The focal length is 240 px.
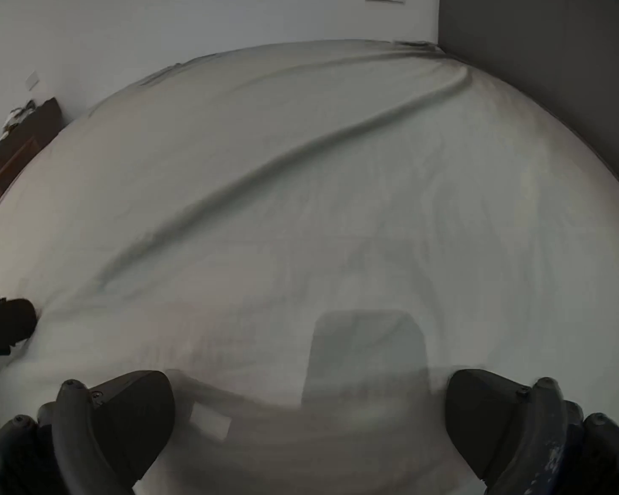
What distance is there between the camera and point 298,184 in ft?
0.499

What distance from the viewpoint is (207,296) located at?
107 mm

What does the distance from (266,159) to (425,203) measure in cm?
11.8

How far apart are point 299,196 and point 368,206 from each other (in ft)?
0.138

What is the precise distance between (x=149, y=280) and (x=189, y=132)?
0.636ft

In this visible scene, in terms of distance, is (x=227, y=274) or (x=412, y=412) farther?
(x=227, y=274)

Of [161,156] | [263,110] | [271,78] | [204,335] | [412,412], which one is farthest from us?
[271,78]

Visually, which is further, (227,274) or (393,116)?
(393,116)

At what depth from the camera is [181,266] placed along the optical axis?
0.119 metres

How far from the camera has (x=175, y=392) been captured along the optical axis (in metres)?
0.079

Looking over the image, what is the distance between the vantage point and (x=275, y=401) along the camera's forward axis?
0.077 m

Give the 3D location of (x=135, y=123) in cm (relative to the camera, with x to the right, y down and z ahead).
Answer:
(-31.1, -22.5, 32.0)

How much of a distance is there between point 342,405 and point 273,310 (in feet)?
0.159

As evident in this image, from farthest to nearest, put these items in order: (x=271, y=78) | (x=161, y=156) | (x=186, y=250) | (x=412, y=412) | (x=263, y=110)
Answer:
1. (x=271, y=78)
2. (x=263, y=110)
3. (x=161, y=156)
4. (x=186, y=250)
5. (x=412, y=412)

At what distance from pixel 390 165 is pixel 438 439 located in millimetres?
163

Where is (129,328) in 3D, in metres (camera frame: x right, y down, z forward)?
(-0.092, 0.041, 0.096)

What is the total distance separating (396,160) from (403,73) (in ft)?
1.086

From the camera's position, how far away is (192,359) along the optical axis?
88 millimetres

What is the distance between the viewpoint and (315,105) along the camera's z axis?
24.0 centimetres

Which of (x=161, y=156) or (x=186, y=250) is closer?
(x=186, y=250)

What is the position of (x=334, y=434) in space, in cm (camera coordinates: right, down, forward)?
(0.9, 6.6, 6.8)

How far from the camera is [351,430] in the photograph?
0.068 m

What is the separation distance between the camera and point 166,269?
11.8 centimetres
